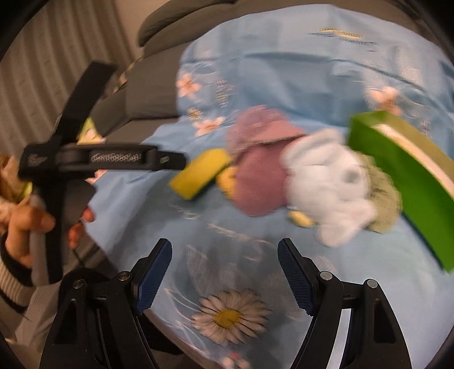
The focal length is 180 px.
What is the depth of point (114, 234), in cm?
25.9
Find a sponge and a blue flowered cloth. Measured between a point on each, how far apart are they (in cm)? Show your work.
Sponge: pixel (212, 162), depth ≈ 25.8 cm
Blue flowered cloth: pixel (323, 64), depth ≈ 25.9 cm
Offset in the image plane ≈ 33.4 cm
Depth offset = 25.9 − 25.8 = 0.1 cm
Distance = √(offset in the image plane² + depth offset²) = √(33.4² + 0.1²) = 33.4 cm
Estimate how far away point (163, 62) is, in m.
0.562
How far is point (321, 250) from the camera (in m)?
0.163
